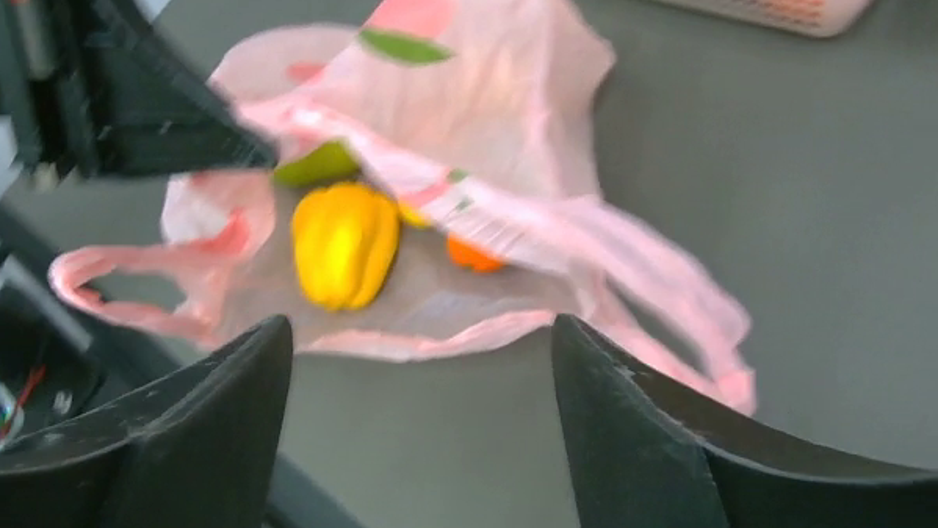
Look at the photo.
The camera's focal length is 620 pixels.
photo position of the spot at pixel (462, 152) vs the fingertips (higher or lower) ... Higher.
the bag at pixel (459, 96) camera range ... 32.7cm.
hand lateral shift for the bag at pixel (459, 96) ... 1.6cm right.
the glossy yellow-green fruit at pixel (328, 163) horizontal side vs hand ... Left.
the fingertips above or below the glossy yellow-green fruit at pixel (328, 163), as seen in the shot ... Below.
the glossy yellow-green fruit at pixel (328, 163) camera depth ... 51.6cm.
